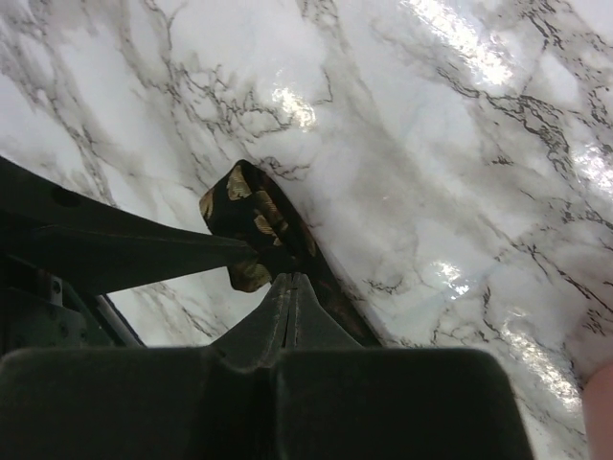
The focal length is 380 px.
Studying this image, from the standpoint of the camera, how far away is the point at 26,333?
0.426 feet

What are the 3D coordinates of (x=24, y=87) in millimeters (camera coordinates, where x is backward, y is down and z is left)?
(-290, -113, 222)

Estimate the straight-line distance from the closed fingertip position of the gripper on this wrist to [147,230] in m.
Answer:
0.060

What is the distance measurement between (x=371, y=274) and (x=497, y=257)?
62 mm

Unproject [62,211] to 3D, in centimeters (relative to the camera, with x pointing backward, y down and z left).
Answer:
(-12.5, -0.7, 8.2)

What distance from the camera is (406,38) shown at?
163mm

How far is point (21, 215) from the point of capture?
0.112 metres

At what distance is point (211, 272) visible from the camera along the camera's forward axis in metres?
0.255

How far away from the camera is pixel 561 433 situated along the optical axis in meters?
0.180

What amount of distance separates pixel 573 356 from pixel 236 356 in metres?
0.168

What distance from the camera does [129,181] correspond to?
0.266 m

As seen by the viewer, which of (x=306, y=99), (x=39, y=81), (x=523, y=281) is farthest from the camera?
(x=39, y=81)

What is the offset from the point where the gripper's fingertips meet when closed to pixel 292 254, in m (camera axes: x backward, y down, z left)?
(-0.040, -0.008, 0.002)

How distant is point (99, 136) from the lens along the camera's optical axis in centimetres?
26.7

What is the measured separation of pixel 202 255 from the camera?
0.541ft

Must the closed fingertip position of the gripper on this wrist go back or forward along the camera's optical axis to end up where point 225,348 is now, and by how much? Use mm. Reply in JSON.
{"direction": "back", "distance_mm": 72}

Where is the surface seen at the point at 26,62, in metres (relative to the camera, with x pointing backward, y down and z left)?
(-0.281, -0.128, 0.214)

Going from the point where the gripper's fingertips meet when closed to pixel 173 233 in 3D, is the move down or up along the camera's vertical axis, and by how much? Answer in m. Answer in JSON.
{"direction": "up", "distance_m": 0.019}

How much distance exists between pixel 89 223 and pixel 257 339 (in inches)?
3.34

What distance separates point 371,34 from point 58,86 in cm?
23.6

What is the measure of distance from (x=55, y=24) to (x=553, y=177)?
12.54 inches

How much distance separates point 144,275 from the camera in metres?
0.168

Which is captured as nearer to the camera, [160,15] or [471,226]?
[471,226]

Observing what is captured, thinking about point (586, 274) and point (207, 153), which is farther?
point (207, 153)

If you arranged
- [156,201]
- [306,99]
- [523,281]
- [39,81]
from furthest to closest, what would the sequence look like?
[39,81] → [156,201] → [306,99] → [523,281]

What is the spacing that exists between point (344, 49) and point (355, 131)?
38 mm
